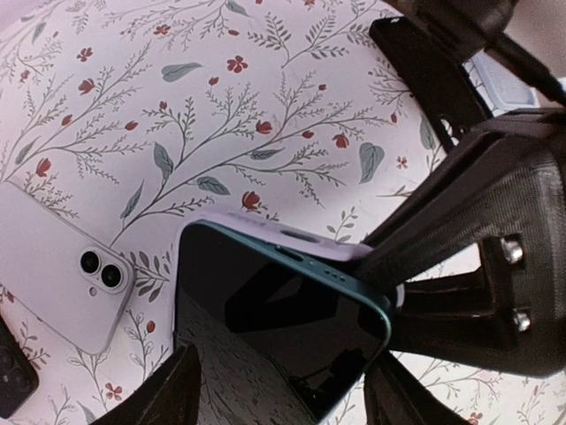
1. Does the TCP fall short of the white phone @ column 64, row 274 after 8.6 cm along its heading?
a. Yes b. No
b.
2. how far to the teal phone @ column 270, row 300 from the fingertips
a. 2.8 cm b. 0.7 cm c. 1.3 cm d. 5.7 cm
a.
3. Would the gripper have to move left or right to meet the white phone @ column 64, row 274?
a. right b. left
b.
